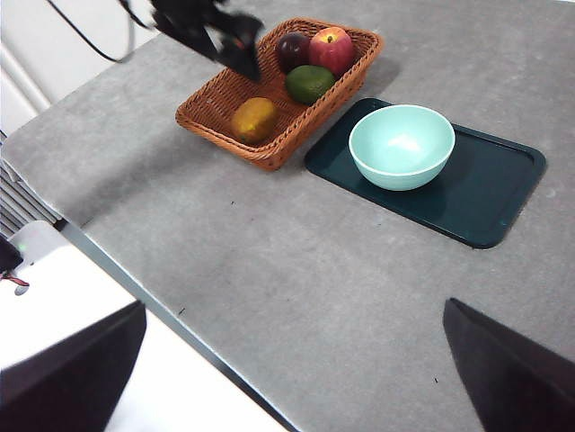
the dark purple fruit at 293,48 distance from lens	620 millimetres
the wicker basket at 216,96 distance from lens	615 millimetres
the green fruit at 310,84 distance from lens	576 millimetres
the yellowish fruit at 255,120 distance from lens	555 millimetres
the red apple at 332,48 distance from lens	588 millimetres
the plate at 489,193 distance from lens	472 millimetres
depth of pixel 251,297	450 millimetres
